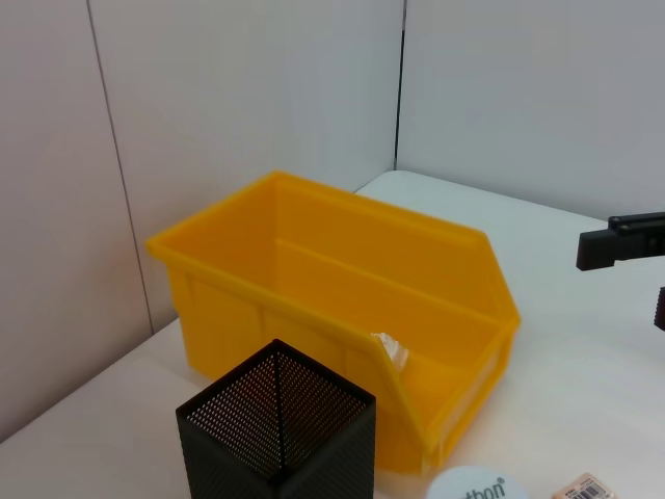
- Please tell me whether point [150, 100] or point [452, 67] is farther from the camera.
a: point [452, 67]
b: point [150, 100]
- a
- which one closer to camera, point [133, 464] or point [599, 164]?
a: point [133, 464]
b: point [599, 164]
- a
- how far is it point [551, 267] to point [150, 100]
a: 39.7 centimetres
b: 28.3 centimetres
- a
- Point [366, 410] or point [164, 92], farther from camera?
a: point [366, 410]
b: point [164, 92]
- b
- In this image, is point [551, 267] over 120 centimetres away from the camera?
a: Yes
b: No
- b
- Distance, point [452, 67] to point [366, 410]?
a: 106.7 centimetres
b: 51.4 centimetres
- b
